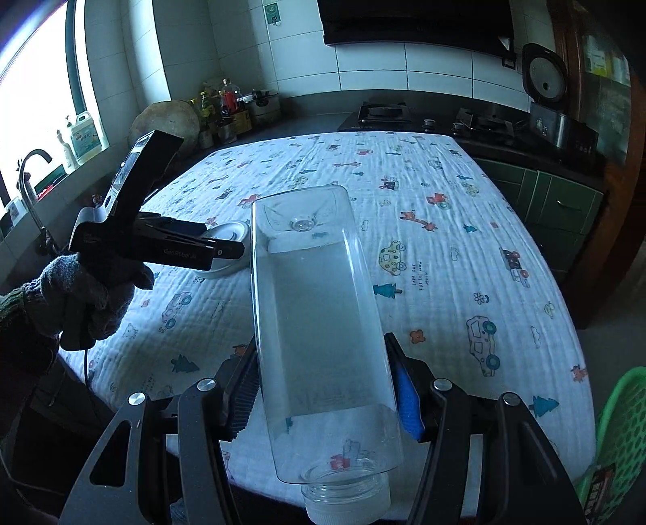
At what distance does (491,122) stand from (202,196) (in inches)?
39.72

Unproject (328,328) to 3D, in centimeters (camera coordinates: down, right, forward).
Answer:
(2.2, 0.3, 10.0)

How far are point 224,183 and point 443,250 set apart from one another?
0.432m

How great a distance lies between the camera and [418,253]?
0.235 metres

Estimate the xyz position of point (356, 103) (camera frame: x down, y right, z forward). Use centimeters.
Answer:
(-82.3, 16.6, 98.5)

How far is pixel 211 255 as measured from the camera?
18.7cm

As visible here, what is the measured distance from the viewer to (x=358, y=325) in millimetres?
100

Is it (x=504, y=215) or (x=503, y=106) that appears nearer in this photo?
(x=504, y=215)

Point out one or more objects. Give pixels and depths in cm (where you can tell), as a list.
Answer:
- stove [384, 112]: 77.4 cm
- sink tap [23, 180]
- rice cooker [553, 108]
- green mesh basket [617, 436]
- lid [226, 234]
- clear plastic bottle [319, 323]

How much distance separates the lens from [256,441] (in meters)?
0.131

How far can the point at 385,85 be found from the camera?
89.3cm

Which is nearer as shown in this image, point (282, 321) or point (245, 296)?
point (282, 321)

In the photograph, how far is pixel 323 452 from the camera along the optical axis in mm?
74

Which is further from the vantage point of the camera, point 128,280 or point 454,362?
point 128,280

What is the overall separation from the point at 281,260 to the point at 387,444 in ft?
0.302

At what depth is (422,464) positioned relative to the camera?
10.7 cm

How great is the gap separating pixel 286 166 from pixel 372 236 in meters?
0.299

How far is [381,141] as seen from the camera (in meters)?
0.532
